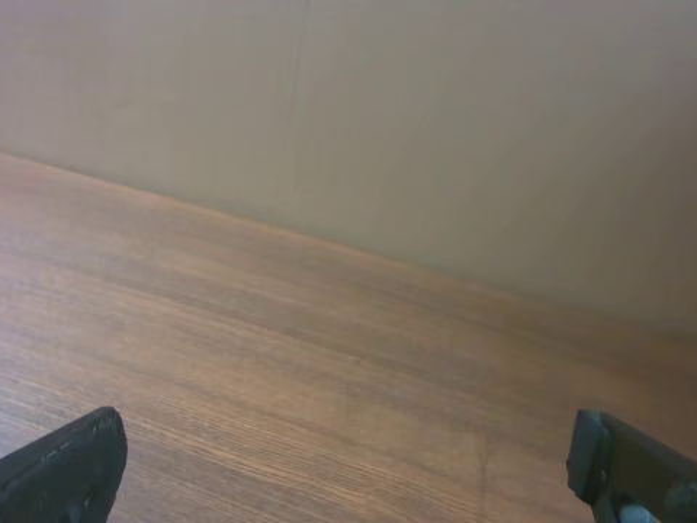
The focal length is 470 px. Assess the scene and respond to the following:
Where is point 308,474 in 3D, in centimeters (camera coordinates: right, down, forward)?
(-2.6, 13.8, 30.6)

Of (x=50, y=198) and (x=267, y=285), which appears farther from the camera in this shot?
(x=50, y=198)

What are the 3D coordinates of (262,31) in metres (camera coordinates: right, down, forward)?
(-0.105, -0.282, 0.575)

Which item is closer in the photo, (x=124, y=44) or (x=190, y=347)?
(x=190, y=347)

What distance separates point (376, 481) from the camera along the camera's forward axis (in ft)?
1.02

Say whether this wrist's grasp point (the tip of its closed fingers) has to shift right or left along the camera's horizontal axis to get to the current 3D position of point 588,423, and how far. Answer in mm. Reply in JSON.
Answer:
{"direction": "right", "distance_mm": 45}

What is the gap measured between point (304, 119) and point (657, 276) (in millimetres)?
493

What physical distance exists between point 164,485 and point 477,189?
47.3cm

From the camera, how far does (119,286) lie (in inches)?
17.88

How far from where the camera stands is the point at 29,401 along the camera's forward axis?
31.4cm

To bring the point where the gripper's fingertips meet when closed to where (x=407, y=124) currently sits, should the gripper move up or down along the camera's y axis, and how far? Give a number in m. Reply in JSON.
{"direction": "up", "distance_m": 0.205}

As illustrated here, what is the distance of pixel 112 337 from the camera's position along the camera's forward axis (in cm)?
38.6

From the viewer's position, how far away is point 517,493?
326mm

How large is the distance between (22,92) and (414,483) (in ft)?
2.40

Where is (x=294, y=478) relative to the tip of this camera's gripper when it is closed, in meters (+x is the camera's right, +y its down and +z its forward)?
(-0.036, 0.105, 0.207)

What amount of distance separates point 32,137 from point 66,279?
37.4cm

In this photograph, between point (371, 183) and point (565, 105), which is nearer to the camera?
point (565, 105)

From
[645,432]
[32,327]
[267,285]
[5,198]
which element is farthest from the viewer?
[5,198]

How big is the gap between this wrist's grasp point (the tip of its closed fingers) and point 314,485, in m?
0.23

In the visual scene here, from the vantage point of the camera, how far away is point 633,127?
531 mm

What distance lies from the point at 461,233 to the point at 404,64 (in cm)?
22.2

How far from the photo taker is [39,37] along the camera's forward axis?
2.069 ft

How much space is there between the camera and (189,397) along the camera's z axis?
0.35 metres

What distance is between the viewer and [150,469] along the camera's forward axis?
0.29 m

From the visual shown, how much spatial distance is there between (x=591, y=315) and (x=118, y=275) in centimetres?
56.2

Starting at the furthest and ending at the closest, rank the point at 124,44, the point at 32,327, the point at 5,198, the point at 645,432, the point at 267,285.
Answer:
the point at 124,44 > the point at 5,198 > the point at 267,285 > the point at 645,432 > the point at 32,327

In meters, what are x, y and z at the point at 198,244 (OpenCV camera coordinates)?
(-0.179, -0.020, 0.564)
